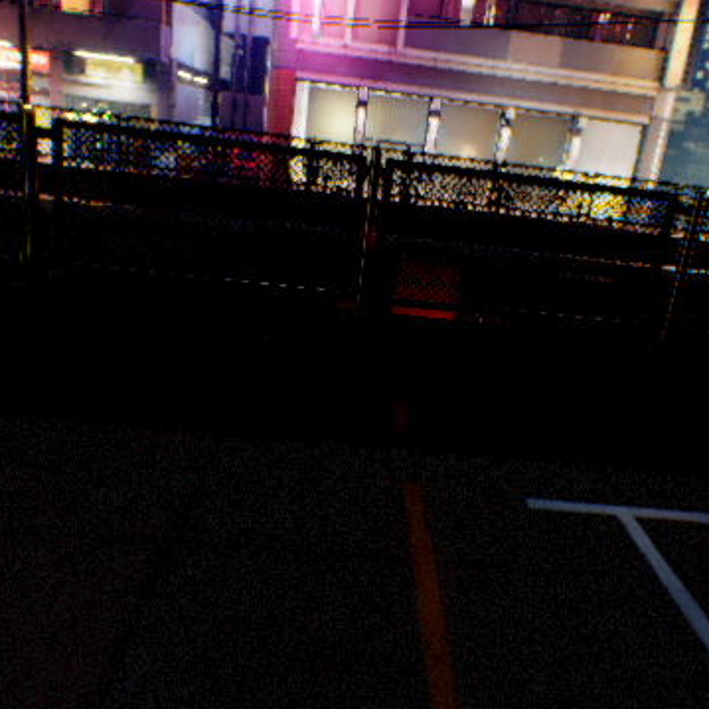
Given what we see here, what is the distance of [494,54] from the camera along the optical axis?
2308 cm

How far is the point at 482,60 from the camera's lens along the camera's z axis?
23.2 m

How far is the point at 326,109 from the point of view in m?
31.0

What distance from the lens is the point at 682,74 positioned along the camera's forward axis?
21.6 m

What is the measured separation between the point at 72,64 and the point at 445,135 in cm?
1710

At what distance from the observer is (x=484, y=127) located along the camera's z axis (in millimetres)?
31153

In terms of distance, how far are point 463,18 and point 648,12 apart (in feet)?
29.2

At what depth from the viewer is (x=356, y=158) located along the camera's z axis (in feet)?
15.7

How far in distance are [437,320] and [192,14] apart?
84.6 feet

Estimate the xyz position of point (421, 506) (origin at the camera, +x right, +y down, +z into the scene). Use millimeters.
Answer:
(471, 995, 4299)

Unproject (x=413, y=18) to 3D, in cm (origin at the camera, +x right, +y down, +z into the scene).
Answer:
(230, -1265, 2272)

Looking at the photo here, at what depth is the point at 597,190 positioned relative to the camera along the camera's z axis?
4845mm

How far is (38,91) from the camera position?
24.6m

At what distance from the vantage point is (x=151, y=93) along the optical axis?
78.5ft

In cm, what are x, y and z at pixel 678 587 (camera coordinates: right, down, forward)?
(193, 136, 375)
